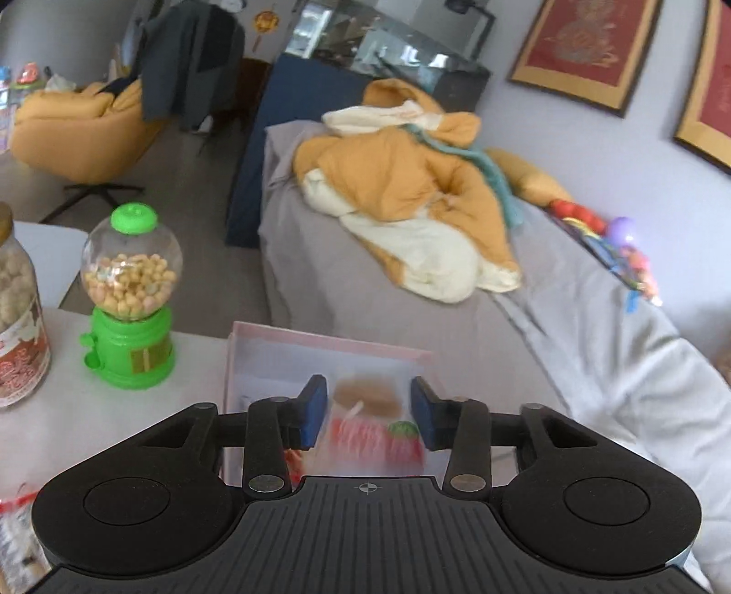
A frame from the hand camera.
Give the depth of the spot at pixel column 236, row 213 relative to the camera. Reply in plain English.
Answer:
It's 142.8 centimetres away.
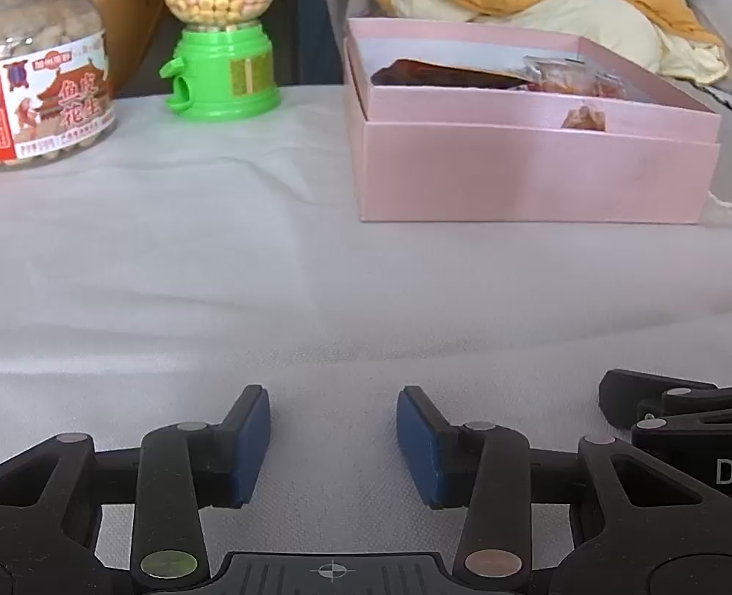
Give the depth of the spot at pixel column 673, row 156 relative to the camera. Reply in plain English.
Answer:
It's 25.2 centimetres away.
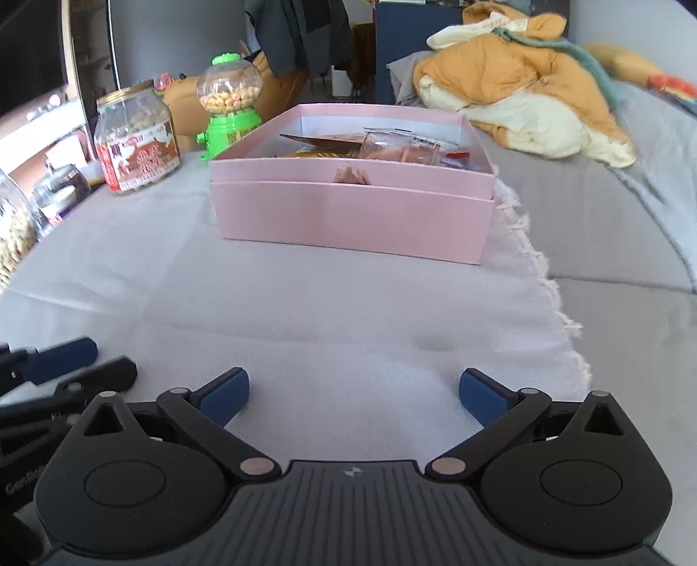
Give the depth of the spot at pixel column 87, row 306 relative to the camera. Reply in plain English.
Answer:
It's 19.2 centimetres away.
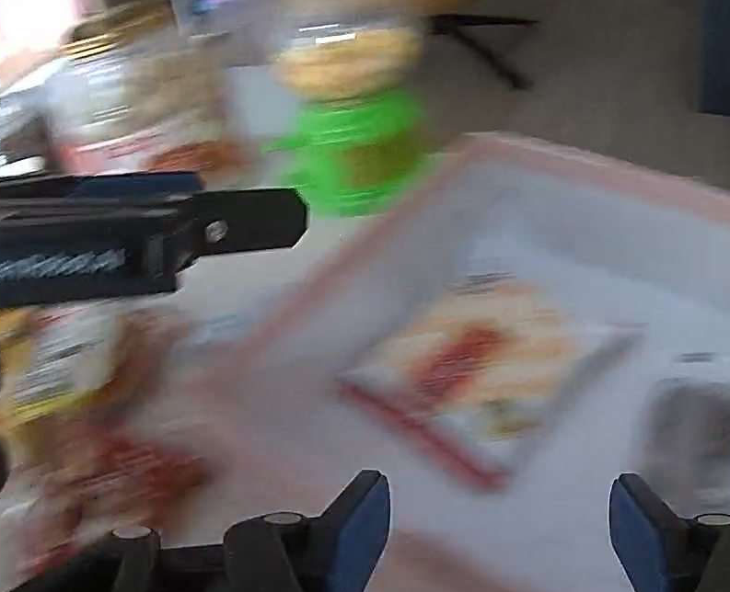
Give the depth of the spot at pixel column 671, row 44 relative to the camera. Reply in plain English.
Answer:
It's 178.6 centimetres away.
